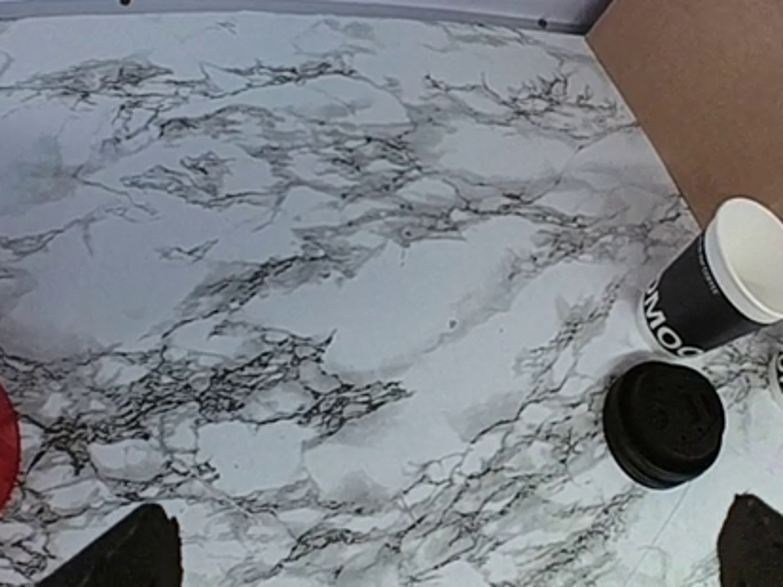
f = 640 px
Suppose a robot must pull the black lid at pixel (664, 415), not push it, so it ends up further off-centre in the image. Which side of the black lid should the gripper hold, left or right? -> right
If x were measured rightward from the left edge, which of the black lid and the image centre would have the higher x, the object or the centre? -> the object
